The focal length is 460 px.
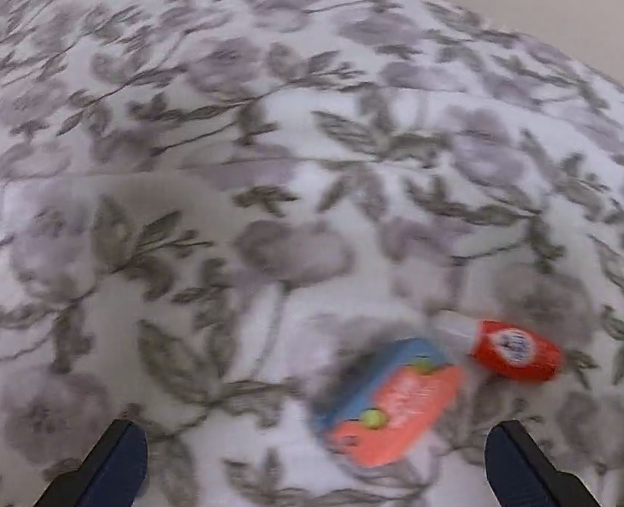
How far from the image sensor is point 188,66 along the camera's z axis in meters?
0.34

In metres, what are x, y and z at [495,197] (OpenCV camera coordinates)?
(0.120, -0.039, 0.289)

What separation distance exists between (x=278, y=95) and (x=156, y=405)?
0.23m

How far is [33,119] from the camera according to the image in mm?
315

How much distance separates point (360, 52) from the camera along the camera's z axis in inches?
13.87

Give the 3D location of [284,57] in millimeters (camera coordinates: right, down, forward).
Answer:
(-22, -157, 346)

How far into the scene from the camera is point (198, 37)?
1.178ft

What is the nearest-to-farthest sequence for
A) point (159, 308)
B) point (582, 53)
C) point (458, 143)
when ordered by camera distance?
point (159, 308) → point (458, 143) → point (582, 53)

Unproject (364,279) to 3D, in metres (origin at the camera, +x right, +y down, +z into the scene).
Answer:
(0.029, 0.015, 0.258)

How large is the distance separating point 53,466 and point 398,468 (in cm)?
18.3

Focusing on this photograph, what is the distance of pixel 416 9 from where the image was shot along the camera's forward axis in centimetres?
38.8

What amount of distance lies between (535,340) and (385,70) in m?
0.23

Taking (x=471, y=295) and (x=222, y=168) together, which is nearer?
(x=471, y=295)

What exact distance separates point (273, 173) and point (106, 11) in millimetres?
289

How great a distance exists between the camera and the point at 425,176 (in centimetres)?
29.2

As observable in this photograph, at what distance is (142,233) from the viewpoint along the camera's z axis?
26.5cm

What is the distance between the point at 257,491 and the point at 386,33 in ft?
1.18

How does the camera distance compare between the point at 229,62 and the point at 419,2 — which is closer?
the point at 229,62

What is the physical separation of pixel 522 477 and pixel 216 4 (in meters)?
0.43

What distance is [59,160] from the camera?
29.4 centimetres

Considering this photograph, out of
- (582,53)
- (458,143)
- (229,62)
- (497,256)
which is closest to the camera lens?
(497,256)

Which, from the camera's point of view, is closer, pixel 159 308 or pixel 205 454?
pixel 205 454

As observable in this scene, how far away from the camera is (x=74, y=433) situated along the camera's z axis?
209 millimetres
